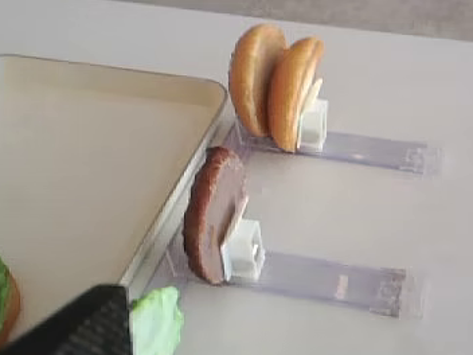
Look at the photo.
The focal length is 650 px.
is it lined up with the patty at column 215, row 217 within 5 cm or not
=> No
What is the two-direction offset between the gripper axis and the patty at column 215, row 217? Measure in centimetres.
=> Go 7.0 cm to the left and 9.9 cm down.
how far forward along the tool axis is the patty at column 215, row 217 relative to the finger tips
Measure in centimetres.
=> About 27.2 cm, forward only.
